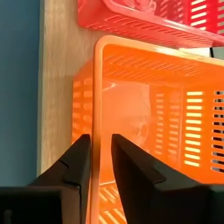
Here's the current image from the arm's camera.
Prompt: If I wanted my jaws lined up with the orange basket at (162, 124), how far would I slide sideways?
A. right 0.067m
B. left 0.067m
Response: A

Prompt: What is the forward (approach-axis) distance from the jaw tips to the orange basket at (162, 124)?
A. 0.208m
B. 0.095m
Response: B

